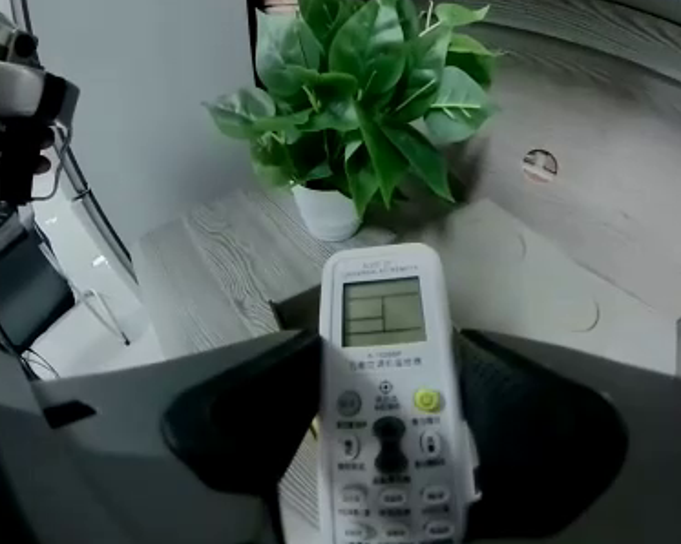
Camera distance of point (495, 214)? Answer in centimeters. about 32.6 cm
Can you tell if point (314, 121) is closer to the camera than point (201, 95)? yep
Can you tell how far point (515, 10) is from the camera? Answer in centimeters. about 17.3 cm
